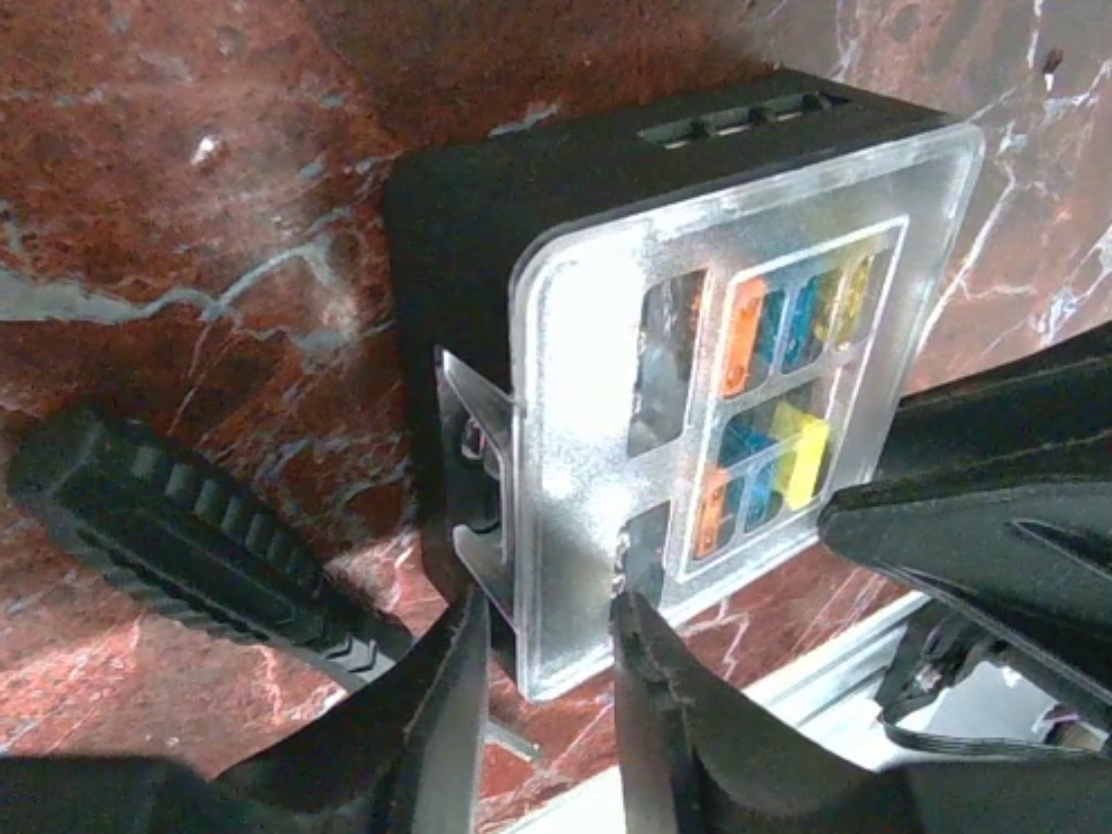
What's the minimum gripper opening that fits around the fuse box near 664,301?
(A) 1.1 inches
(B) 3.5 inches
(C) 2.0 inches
B
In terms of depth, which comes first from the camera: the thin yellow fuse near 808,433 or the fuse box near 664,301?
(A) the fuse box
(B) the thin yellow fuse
A
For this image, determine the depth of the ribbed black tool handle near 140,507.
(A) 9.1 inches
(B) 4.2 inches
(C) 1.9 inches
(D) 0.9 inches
B
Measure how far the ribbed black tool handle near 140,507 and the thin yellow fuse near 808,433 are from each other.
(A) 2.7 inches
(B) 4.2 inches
B
